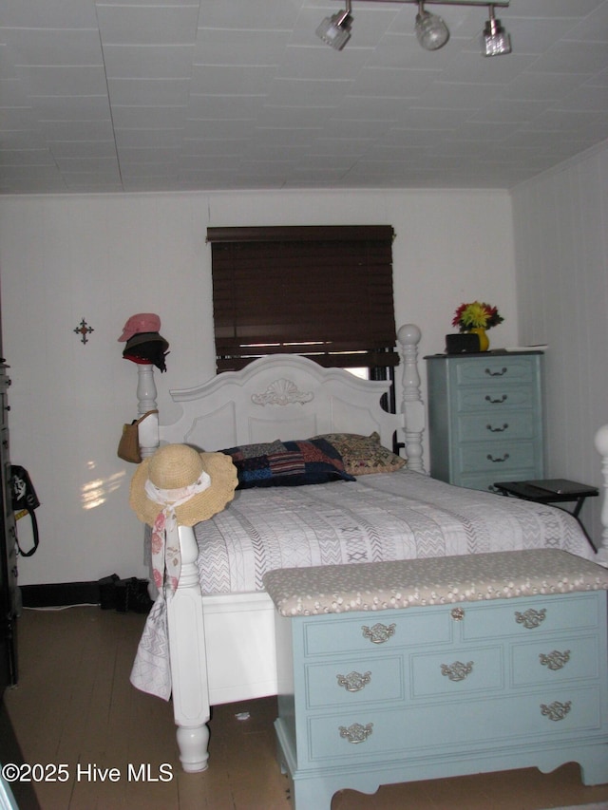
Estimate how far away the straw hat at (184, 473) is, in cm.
243.8
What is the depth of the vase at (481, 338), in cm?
459.0
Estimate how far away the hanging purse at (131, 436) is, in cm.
427.0
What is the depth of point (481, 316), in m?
4.578
